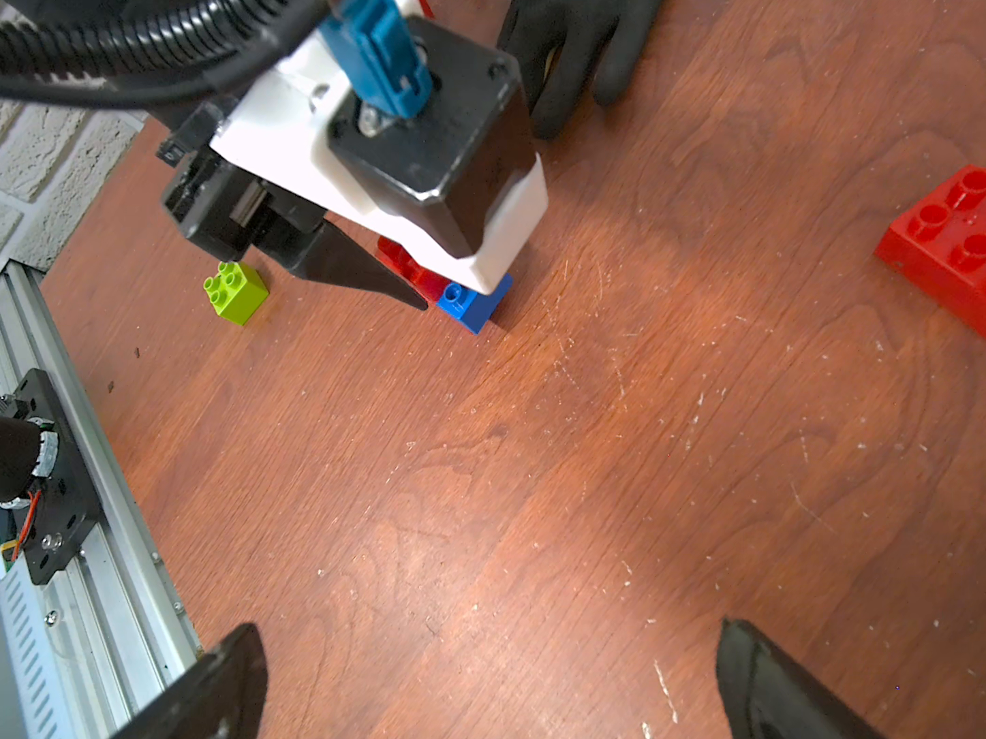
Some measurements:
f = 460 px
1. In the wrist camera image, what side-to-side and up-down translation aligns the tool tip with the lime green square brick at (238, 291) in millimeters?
Left by 178 mm; up by 3 mm.
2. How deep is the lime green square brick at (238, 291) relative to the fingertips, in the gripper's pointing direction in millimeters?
245 mm.
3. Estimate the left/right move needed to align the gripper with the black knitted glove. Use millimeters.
Right by 45 mm.
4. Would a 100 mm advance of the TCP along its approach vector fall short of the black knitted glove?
Yes.
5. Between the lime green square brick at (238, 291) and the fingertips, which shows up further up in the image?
The lime green square brick at (238, 291).
